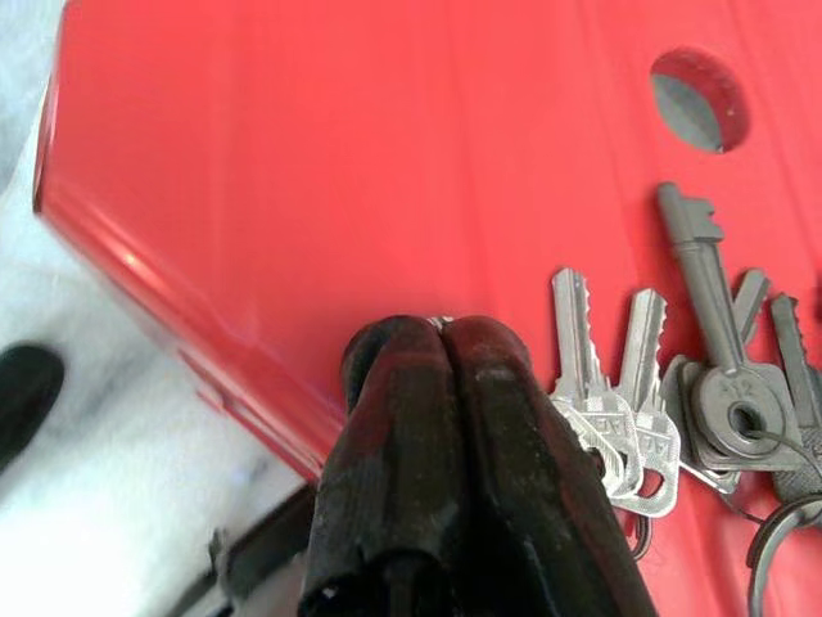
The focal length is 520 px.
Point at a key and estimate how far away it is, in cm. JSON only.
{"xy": [740, 395], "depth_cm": 11.5}
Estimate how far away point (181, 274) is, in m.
0.099
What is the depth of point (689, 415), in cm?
11.5
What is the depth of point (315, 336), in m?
0.101
